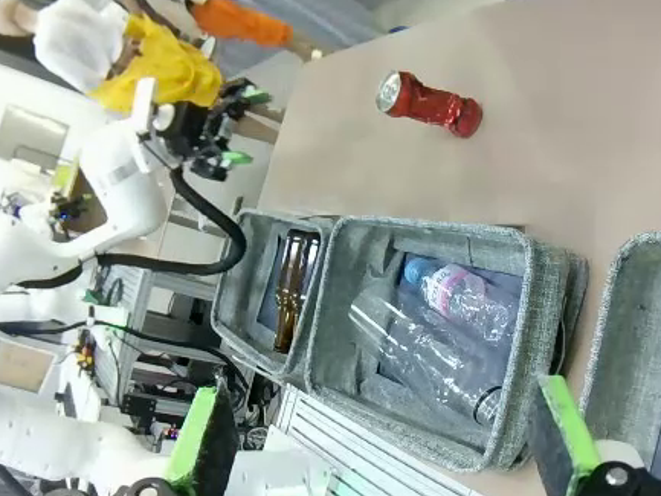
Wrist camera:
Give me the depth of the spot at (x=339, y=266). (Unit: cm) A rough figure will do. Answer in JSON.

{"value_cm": 67}

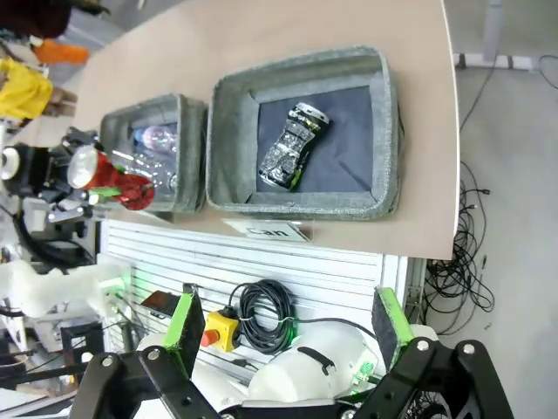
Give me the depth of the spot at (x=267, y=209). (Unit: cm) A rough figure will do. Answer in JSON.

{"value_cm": 44}

